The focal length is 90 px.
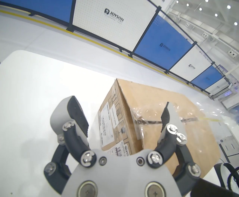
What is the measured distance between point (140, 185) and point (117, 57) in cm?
227.9

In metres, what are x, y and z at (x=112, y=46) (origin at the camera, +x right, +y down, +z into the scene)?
(-0.242, -1.328, 2.250)

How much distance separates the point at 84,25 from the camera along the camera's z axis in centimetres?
176.1

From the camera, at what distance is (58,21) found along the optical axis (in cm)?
163.5

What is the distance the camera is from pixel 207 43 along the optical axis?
12.229 ft

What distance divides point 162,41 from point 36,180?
9.608 feet

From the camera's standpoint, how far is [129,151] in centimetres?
14.5

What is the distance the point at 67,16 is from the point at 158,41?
2083mm

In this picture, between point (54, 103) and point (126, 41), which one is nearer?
point (54, 103)

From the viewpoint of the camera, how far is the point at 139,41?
2.19m

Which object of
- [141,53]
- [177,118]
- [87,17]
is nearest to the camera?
[177,118]

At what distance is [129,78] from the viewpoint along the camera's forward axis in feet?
5.98

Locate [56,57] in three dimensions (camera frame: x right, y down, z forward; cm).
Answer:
(-92.8, -58.5, 121.0)

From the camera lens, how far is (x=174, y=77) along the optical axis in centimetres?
330.4

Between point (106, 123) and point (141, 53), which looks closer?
point (106, 123)

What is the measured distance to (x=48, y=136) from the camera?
8.56 inches

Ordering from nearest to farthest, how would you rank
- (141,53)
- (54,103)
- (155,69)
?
1. (54,103)
2. (141,53)
3. (155,69)

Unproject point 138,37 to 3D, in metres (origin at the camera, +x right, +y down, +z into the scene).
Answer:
(0.408, -1.480, 2.104)

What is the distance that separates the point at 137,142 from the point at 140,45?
2.61 metres

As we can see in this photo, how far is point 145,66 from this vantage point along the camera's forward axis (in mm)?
2563

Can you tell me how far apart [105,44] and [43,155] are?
2.47 meters

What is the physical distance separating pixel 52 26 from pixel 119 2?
1348mm

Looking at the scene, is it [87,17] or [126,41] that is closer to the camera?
[87,17]
